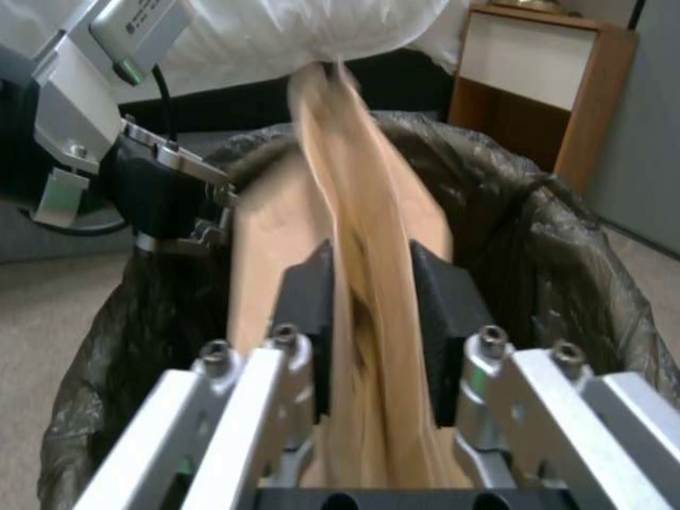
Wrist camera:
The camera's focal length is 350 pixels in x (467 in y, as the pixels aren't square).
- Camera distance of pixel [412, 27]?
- ~0.838 metres
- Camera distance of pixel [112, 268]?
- ~0.594 metres
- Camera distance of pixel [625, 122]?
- ~0.999 metres
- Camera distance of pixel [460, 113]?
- ~1.168 metres
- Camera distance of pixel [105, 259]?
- ~0.612 metres
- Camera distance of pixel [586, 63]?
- ~0.826 metres
